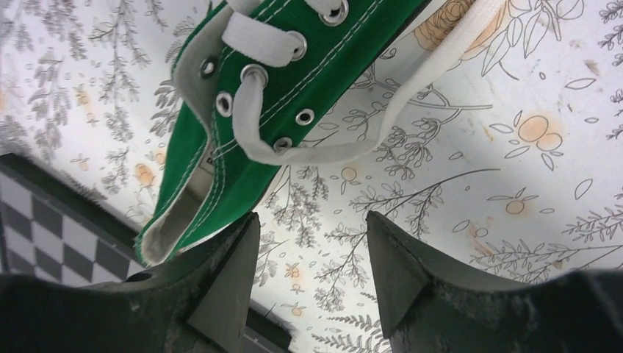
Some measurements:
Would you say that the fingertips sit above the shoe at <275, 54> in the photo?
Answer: no
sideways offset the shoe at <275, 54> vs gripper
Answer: left 1.0 centimeters
